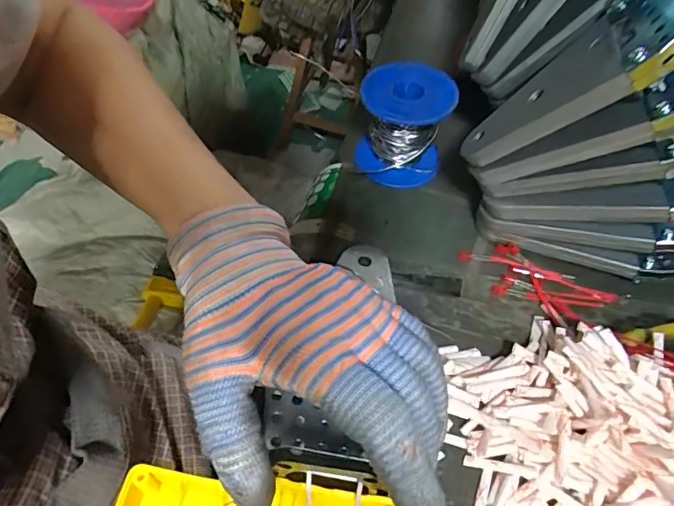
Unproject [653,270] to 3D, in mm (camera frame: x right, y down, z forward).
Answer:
(190, 11, 287)

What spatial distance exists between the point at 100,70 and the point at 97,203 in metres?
1.06

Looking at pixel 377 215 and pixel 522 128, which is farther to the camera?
pixel 377 215

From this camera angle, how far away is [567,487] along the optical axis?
0.743 feet

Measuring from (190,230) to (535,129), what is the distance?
180mm

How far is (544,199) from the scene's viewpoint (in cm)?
27.8

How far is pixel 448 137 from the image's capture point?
0.39 metres

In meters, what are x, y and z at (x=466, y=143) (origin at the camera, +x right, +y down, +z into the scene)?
(0.078, -0.066, 0.288)

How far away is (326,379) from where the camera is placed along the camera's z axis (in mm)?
181

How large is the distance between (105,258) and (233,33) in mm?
906

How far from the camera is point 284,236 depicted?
9.75 inches

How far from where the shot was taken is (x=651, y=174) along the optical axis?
24.1cm

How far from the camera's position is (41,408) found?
301 mm

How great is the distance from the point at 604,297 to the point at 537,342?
0.209ft

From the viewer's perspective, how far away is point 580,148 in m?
0.24

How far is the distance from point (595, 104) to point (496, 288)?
122 millimetres

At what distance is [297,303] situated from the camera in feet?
0.68

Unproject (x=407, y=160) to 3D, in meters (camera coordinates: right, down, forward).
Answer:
(0.051, -0.067, 0.345)

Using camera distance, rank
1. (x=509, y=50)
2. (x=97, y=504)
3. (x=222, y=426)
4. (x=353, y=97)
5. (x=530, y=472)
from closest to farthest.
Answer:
(x=222, y=426), (x=530, y=472), (x=97, y=504), (x=509, y=50), (x=353, y=97)

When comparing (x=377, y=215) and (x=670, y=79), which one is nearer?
(x=670, y=79)

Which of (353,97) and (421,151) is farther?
(353,97)

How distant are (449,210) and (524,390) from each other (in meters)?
0.14

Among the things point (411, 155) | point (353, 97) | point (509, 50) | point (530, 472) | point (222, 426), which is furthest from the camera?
point (353, 97)
